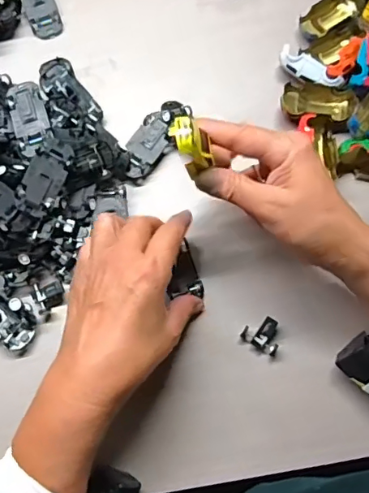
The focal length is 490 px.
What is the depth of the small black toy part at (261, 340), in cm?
39.9
